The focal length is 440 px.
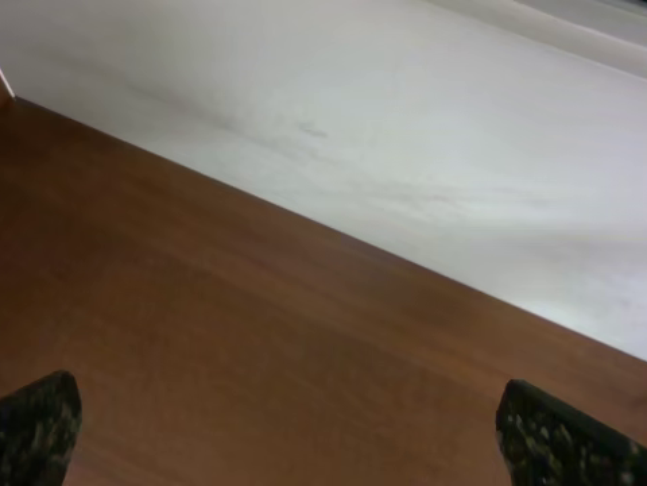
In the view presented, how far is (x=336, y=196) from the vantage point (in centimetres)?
62.3

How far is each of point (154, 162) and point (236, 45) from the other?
286mm

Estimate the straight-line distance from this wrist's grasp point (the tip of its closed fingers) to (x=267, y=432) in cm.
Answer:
46.0

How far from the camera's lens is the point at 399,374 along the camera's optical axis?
0.578 metres

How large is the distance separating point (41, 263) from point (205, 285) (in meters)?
0.222

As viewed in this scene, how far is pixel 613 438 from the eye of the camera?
69 mm

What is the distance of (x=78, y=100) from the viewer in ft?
2.185

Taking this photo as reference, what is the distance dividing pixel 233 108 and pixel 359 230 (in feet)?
0.822

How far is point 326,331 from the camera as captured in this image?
591 mm

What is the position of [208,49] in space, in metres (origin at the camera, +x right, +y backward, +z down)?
(-0.134, -0.501, -0.225)

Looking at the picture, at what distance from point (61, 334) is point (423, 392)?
0.465 meters

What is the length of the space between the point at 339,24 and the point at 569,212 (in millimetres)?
322

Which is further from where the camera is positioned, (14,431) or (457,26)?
(457,26)

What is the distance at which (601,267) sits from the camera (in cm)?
54.7

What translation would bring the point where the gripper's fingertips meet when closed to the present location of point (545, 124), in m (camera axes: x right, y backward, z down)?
(0.218, -0.335, -0.147)

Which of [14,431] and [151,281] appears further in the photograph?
[151,281]

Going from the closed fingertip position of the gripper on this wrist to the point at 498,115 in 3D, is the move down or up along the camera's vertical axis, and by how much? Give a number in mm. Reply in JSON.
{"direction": "up", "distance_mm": 159}

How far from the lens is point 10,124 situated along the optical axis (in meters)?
0.681

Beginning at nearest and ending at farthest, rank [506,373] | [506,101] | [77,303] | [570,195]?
[506,101] < [570,195] < [77,303] < [506,373]

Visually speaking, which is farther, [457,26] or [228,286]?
[228,286]

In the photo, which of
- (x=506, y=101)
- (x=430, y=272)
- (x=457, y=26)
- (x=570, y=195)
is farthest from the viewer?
(x=430, y=272)

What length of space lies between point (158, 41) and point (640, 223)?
58.1 centimetres

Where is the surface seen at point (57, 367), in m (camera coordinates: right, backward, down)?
(-0.318, -0.502, 0.149)

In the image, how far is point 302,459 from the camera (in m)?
0.501

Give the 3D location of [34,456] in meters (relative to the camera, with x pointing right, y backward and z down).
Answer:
(-0.054, -0.077, 0.040)

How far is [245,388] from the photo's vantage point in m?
0.532

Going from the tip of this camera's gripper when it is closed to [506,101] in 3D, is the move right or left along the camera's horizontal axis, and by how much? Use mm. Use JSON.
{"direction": "right", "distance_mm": 180}
